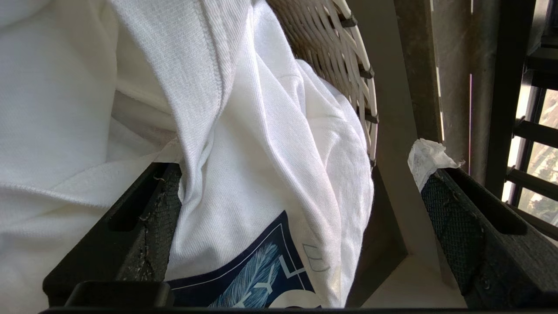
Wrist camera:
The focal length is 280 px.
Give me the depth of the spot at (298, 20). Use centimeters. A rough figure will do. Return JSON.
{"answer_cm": 21}
